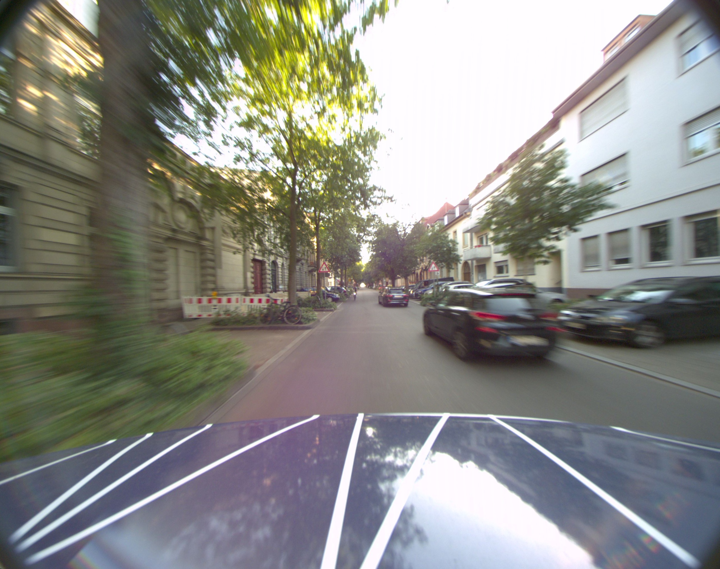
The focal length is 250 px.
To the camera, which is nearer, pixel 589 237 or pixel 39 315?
pixel 39 315

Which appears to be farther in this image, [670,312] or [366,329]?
[366,329]

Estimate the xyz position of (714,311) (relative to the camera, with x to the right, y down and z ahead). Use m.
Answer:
(7.52, 0.51, 5.39)

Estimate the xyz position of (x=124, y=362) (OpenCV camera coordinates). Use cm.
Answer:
(-256, 81, 273)

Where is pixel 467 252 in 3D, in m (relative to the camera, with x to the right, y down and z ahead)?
(10.13, -3.30, 24.06)

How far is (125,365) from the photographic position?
2745 mm

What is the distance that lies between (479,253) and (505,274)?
115 inches

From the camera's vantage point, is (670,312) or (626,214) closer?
(670,312)

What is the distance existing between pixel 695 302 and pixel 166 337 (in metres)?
11.0

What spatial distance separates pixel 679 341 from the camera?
17.6ft

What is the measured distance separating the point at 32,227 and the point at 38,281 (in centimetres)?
137

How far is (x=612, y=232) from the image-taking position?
11370mm

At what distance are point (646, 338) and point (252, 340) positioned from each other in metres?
10.0

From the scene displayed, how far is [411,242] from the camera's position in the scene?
31.1m

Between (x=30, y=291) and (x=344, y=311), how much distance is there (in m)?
13.0

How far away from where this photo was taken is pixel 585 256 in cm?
1292

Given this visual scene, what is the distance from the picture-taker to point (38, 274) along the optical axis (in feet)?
21.6

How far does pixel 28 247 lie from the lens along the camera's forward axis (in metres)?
6.38

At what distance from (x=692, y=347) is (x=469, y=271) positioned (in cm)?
2212

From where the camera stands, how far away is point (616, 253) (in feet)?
37.3

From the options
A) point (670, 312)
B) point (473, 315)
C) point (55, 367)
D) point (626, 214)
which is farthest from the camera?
point (626, 214)

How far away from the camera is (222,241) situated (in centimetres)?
1527

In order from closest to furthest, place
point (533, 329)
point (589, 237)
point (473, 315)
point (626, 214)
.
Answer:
point (533, 329), point (473, 315), point (626, 214), point (589, 237)
